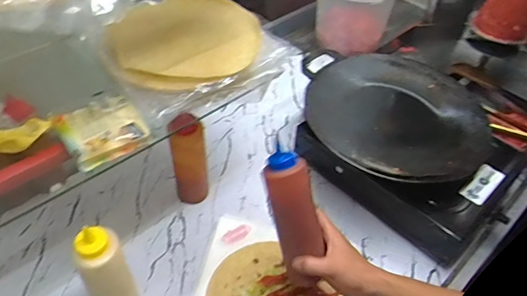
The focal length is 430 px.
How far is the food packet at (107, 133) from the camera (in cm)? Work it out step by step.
Endpoints: (65, 147), (139, 113)
True size: about 10.1 cm
Size in the image = sqrt((139 - 65)^2 + (147 - 113)^2) = 81 px
Distance = focal length * true size / size in the image = 430 * 10.1 / 81 = 53.6 cm
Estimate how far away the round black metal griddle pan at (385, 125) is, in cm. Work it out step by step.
Endpoints: (304, 117), (487, 117)
True size: about 34.0 cm
Size in the image = 487 - 304 = 183 px
Distance = focal length * true size / size in the image = 430 * 34.0 / 183 = 79.9 cm
